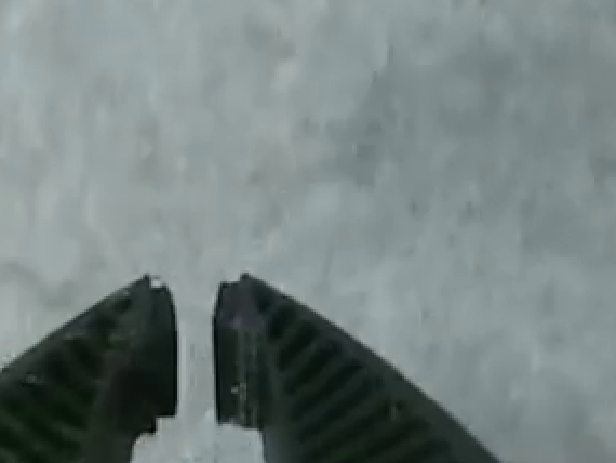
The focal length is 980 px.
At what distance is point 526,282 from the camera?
20.5cm

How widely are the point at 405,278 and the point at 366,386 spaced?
0.295 feet

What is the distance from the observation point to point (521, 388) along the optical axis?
0.682 feet

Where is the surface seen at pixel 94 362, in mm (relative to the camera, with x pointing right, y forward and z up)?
(-25, 114, -15)

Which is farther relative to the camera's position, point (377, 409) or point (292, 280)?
point (292, 280)

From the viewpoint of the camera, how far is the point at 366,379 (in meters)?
0.113

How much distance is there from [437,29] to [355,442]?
111 mm

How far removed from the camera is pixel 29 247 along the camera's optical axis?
189 mm

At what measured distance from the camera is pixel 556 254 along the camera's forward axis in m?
0.205

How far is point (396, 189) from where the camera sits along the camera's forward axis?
0.198 meters

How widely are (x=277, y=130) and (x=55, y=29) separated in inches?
1.86

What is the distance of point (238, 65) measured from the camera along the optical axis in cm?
19.0

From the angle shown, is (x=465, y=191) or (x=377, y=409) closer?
(x=377, y=409)

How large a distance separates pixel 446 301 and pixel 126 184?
69 millimetres

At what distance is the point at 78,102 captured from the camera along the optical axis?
186 millimetres

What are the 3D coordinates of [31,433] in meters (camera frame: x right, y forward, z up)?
(-0.029, 0.102, -0.021)

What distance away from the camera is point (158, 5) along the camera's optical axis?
0.186 metres

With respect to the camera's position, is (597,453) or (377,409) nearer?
(377,409)

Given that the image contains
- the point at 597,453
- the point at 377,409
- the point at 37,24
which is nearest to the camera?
the point at 377,409

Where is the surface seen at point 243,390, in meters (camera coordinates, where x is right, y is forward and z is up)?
(-0.008, 0.123, -0.020)

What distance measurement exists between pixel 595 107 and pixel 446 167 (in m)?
0.033

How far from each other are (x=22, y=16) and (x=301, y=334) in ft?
0.319

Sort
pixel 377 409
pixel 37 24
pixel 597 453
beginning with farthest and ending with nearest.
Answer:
pixel 597 453 > pixel 37 24 > pixel 377 409
